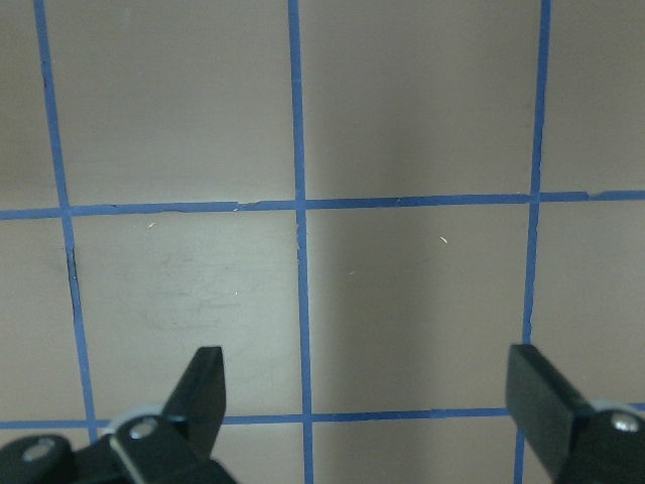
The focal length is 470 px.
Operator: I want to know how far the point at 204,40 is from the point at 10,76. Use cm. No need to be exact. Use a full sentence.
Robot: The estimated distance from the point at 10,76 to the point at 204,40 is 19 cm.
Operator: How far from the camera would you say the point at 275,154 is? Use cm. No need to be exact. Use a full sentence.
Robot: Relative to the camera, the point at 275,154 sits at a depth of 47 cm.
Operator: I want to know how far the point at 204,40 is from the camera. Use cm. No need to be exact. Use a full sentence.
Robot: The point at 204,40 appears at a camera distance of 45 cm.
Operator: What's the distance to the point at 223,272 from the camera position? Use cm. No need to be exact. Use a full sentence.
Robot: The camera is separated from the point at 223,272 by 49 cm.
